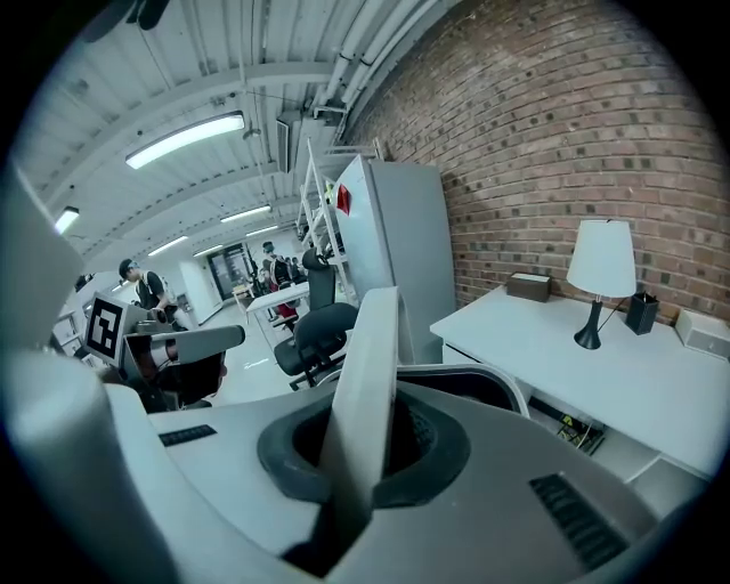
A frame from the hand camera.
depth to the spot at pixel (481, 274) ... 0.973 m
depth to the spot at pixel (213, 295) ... 4.262 m
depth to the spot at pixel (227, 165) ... 1.929 m
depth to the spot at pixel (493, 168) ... 0.664 m
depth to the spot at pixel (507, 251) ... 0.779 m
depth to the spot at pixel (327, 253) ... 1.724 m
